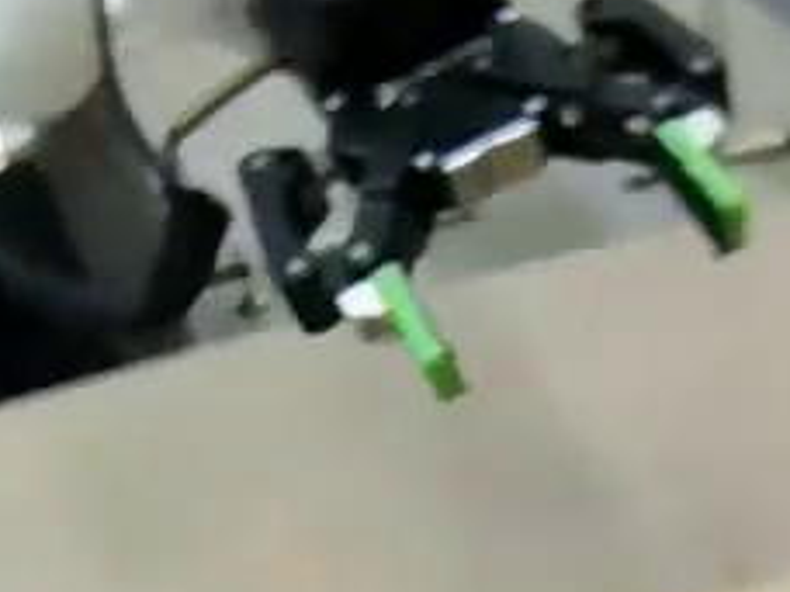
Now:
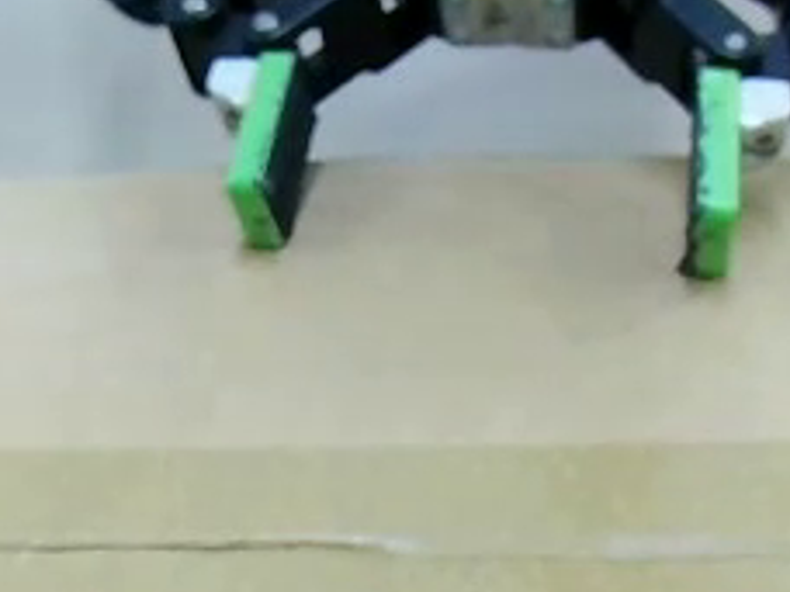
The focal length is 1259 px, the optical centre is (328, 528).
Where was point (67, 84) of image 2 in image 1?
[58, 531]
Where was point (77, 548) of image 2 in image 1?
out of view
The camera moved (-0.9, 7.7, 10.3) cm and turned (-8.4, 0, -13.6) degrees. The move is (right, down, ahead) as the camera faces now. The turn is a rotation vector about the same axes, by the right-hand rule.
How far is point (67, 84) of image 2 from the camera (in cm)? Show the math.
Match in image 1: (58, 531)
Lens distortion: too large to triangulate
Depth by eye ≈ 54.6 cm
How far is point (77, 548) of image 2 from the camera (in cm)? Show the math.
Match in image 1: out of view, so can't triangulate
Depth by eye ≈ 19.8 cm
